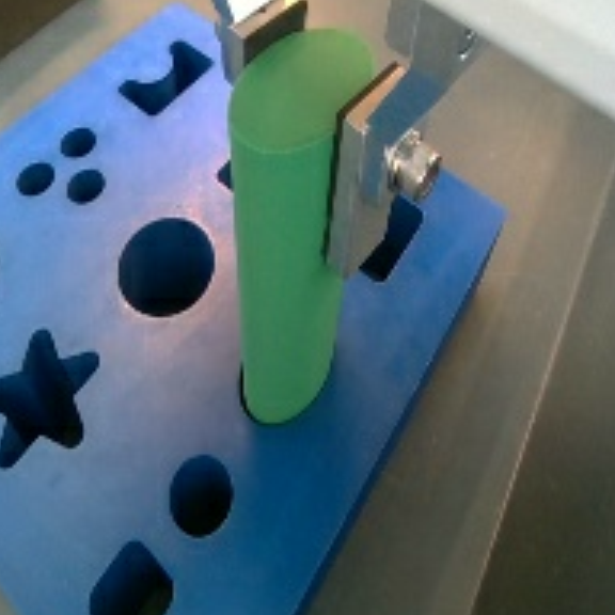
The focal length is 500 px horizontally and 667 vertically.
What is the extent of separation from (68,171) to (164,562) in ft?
0.525

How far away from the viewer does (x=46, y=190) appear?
24.1 cm

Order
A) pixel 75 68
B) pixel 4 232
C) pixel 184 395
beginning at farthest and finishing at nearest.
pixel 75 68 > pixel 4 232 > pixel 184 395

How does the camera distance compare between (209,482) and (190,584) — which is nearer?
(190,584)

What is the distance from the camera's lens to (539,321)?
0.289 m

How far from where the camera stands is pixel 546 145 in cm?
35.6

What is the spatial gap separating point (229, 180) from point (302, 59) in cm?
14.7

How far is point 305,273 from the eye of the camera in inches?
5.57

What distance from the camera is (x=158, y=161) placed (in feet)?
0.836

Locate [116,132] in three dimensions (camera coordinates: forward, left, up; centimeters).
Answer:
(26.3, 10.3, 7.1)

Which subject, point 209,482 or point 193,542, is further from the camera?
point 209,482

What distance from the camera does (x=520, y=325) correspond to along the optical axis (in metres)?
0.287

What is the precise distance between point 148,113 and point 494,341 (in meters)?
0.224

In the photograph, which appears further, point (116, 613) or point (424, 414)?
point (424, 414)

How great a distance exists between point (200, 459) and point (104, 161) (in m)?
0.135

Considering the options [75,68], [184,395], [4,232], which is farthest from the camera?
[75,68]

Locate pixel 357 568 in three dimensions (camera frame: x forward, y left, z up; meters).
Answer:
(0.223, -0.022, -0.086)

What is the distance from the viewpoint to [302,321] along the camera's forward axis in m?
0.155

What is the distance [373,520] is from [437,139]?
20.9cm

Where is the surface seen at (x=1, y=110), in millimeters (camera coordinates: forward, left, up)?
(340, 217, 105)

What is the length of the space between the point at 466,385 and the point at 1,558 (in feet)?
0.709

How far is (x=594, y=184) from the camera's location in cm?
34.2

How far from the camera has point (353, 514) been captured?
0.681 feet
